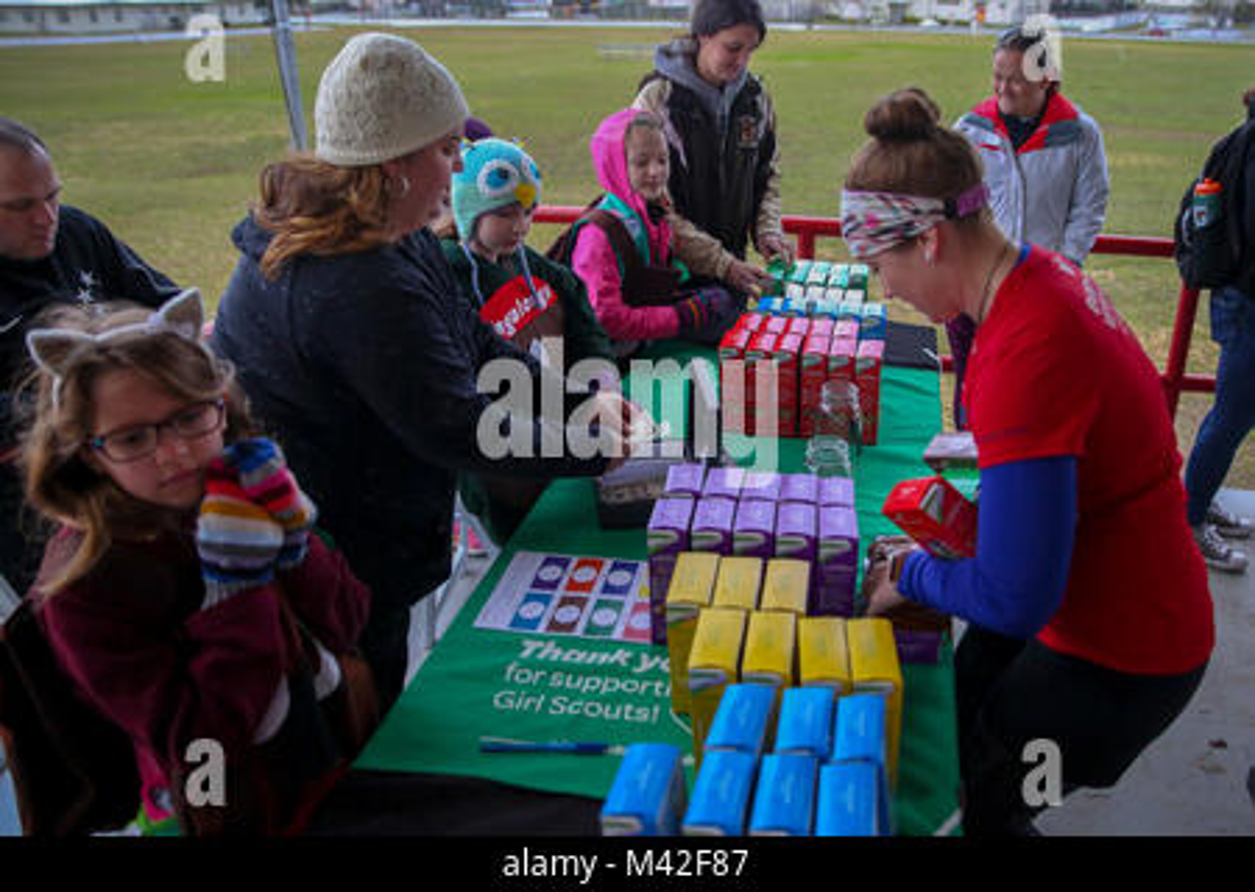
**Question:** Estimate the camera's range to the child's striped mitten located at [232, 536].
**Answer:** Around 119 cm.

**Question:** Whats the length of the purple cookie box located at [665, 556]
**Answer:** Around 17 cm.

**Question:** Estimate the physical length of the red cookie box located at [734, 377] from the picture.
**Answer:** Around 18 cm.

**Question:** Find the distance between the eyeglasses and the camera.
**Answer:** Around 123 cm.

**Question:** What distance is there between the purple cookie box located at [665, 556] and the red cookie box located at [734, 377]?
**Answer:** Around 58 cm.

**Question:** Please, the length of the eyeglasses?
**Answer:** Around 14 cm.

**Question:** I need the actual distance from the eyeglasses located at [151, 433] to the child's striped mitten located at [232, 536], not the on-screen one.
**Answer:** Around 15 cm.

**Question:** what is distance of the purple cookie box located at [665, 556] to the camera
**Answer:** Around 138 cm.

